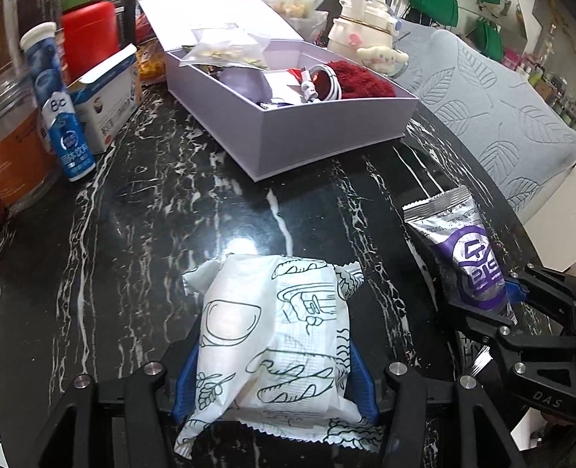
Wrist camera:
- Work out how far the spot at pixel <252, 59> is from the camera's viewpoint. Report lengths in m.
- 0.219 meters
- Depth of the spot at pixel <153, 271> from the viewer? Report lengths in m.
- 0.132 meters
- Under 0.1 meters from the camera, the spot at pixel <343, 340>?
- yes
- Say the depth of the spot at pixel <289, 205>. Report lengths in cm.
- 17.8 centimeters
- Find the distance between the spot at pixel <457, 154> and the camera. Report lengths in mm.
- 308 millimeters
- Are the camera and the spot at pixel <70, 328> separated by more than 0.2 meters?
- no
